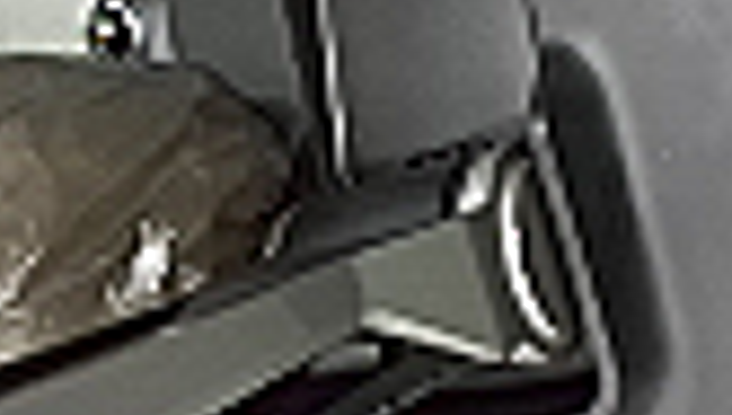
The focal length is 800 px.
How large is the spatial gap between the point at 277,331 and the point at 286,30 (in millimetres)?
362

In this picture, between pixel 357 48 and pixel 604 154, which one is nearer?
pixel 604 154

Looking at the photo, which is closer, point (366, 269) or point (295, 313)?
point (295, 313)

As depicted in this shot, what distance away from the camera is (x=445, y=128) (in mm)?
545

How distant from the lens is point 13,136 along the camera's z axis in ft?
1.42

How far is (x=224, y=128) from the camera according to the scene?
1.700 ft

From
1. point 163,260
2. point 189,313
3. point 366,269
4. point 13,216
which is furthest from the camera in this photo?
point 163,260

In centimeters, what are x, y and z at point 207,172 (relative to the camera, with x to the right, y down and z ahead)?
(-9.1, -2.2, 48.8)

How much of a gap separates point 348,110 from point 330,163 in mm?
43

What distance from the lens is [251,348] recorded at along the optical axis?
10.57 inches

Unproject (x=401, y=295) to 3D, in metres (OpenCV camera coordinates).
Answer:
(0.016, 0.037, 0.343)

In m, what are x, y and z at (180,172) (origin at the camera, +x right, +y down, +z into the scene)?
(-0.103, -0.021, 0.476)

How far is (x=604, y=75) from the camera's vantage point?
0.43 metres

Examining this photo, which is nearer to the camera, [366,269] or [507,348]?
[366,269]

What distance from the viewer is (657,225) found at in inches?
16.57

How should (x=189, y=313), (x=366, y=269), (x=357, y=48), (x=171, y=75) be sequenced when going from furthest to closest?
(x=357, y=48)
(x=171, y=75)
(x=366, y=269)
(x=189, y=313)

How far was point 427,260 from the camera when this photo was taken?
1.166ft

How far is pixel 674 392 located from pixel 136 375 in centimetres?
30.2

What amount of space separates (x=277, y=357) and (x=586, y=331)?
20.7 centimetres

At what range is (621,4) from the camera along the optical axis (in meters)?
0.42

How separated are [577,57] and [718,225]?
123 millimetres

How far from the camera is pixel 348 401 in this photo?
0.33m
